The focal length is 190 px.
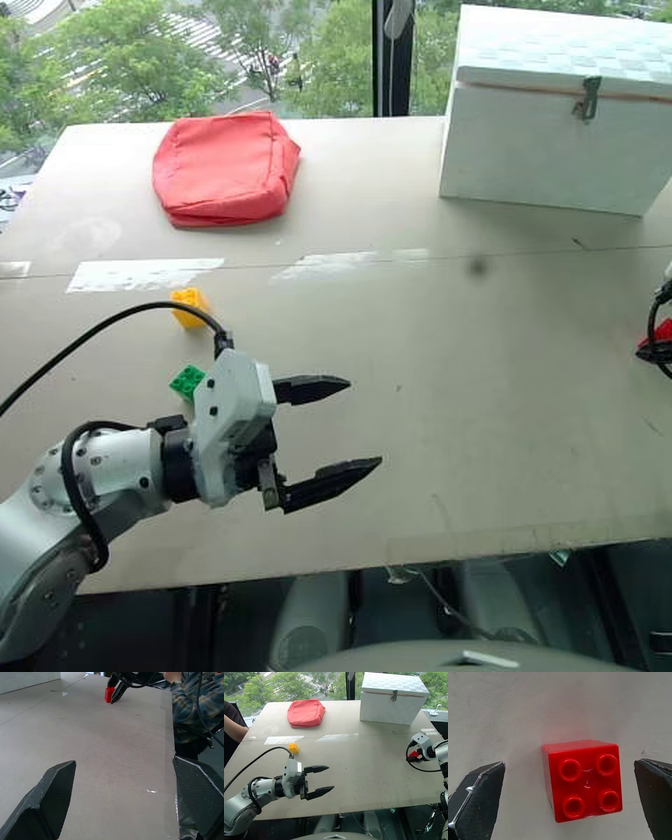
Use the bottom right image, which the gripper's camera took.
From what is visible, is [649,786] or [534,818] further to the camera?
[534,818]

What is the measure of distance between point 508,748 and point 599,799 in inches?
2.26

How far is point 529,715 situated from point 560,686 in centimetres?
2.5

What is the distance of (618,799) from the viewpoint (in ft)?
0.303

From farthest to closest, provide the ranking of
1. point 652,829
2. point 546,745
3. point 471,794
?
point 546,745 → point 652,829 → point 471,794

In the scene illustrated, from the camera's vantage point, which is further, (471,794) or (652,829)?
(652,829)

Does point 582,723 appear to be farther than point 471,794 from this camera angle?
Yes

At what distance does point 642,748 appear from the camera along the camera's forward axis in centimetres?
12.6

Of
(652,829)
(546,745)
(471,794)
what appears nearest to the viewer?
(471,794)

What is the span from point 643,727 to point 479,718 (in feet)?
0.335

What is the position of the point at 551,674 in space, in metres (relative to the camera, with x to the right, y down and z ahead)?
(-0.005, -0.047, 0.106)

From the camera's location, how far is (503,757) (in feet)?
0.356

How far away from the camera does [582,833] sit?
0.111 m

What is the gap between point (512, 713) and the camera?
4.17 inches

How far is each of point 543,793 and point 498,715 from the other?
53 mm

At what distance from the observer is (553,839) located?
11.2cm

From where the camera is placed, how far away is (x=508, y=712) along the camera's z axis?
105 millimetres

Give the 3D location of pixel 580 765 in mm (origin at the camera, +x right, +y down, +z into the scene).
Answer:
(10, 4, 90)

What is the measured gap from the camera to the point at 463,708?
0.329 feet

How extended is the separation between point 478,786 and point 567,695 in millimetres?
71

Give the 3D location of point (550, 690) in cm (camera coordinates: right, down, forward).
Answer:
(-0.6, -3.8, 10.8)

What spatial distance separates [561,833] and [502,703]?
0.271ft

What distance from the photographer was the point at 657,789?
7.9 cm
